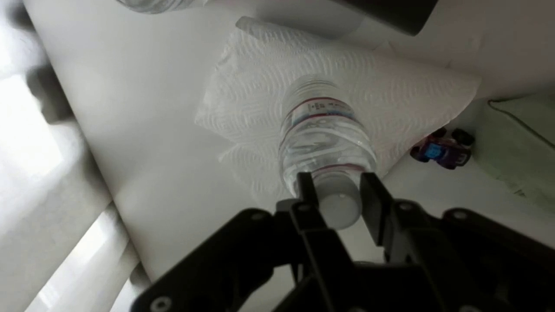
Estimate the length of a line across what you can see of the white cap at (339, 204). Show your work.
True span ≈ 2.9 cm
Opposite edges: (333, 172), (344, 228)
Span in the image = √((344 - 333)² + (228 - 172)²) = 57 px
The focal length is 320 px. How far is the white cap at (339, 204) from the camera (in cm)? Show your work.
Distance = focal length · true span / span in the image = 320 · 2.9 / 57 = 16.3 cm
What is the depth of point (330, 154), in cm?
18.1
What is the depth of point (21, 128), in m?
0.37
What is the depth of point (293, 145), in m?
0.19
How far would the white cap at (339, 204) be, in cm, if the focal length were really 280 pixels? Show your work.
Distance = focal length · true span / span in the image = 280 · 2.9 / 57 = 14.2 cm
